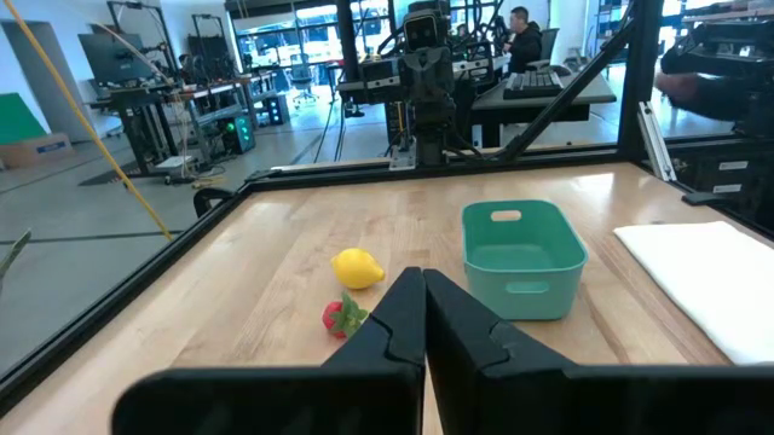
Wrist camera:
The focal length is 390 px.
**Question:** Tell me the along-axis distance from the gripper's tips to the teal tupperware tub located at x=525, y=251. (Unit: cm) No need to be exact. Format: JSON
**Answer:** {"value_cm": 31}

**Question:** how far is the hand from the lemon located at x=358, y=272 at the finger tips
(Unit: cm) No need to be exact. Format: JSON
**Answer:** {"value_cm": 31}

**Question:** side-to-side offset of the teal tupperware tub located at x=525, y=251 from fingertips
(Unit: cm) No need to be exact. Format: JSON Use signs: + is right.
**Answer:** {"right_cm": 14}

